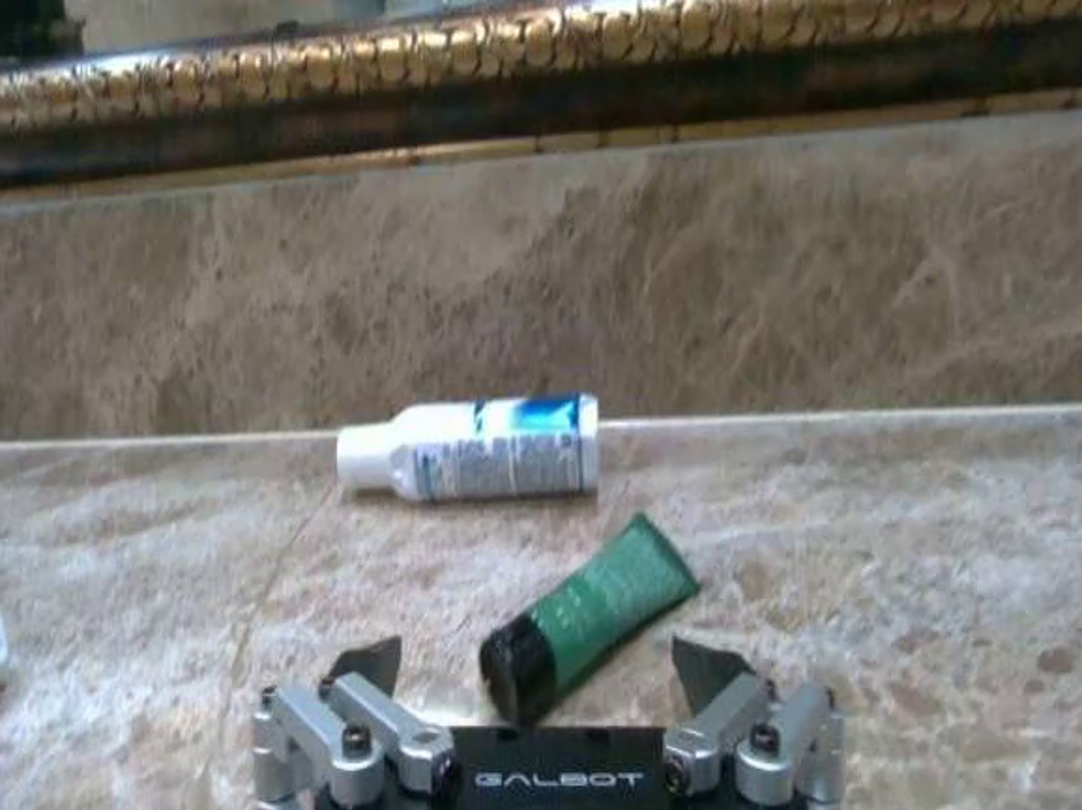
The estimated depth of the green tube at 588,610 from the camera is 226 millimetres.
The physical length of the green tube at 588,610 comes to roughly 97 millimetres.
